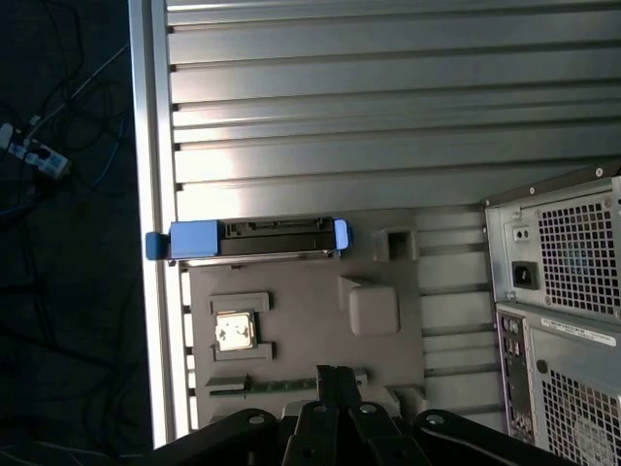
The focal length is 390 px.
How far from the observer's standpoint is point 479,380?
374 millimetres

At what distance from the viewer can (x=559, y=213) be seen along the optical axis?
0.289m

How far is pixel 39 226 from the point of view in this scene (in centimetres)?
118.1

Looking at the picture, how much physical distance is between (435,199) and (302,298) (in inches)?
6.43

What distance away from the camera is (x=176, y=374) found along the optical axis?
36.8cm

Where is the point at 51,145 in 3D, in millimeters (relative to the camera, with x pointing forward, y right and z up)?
(1198, -815, 292)

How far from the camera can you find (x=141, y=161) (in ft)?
1.232

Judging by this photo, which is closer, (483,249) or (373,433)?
(373,433)

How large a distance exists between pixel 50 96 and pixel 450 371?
139.7 cm

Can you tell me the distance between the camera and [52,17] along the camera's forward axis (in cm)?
121.3

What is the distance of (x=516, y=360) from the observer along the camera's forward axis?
33.8cm

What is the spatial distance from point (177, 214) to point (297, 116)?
0.153 m

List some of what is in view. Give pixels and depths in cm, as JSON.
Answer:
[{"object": "disk", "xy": [267, 240], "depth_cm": 22.0}]

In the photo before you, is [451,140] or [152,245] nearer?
[152,245]

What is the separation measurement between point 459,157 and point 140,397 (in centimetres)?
119.3

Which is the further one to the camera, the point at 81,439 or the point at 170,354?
the point at 81,439

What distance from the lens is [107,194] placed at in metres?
1.194

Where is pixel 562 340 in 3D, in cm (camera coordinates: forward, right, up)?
(27.6, 18.3, -7.5)
